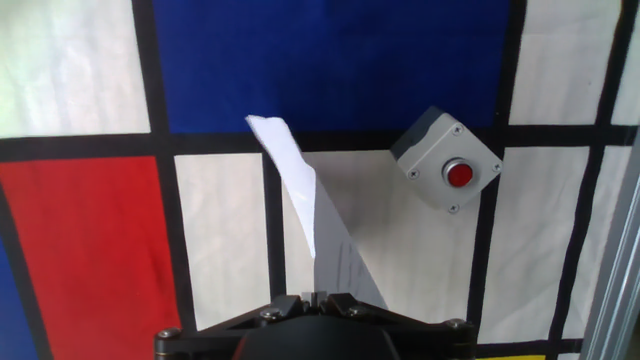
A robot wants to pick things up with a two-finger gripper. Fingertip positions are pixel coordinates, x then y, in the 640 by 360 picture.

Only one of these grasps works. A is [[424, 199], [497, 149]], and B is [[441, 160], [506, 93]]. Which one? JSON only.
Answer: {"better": "A", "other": "finger_hits_object"}

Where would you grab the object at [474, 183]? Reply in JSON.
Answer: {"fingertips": [[421, 197], [481, 132]]}

